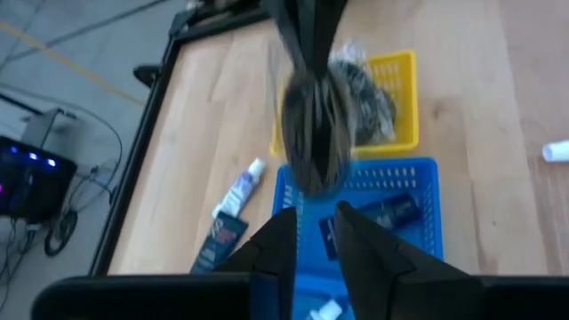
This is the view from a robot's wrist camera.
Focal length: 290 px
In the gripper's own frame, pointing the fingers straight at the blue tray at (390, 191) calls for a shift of 99 millimeters right and 77 millimeters down.
